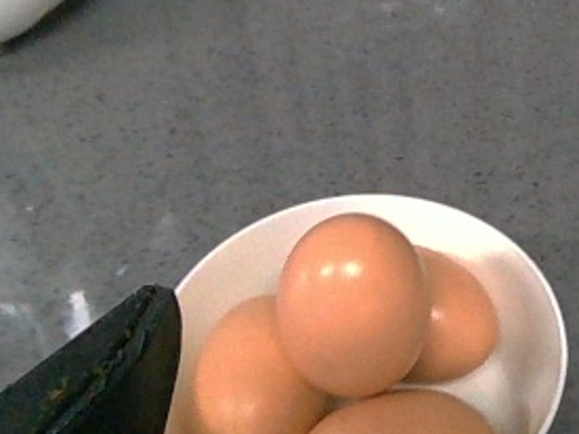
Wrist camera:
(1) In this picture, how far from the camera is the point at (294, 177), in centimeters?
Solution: 37.2
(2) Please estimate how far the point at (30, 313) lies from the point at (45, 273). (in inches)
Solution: 0.8
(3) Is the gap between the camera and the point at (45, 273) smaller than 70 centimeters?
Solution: Yes
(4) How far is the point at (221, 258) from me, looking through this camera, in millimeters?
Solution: 275
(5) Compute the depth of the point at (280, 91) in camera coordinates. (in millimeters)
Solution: 423
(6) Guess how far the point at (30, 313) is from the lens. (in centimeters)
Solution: 33.5
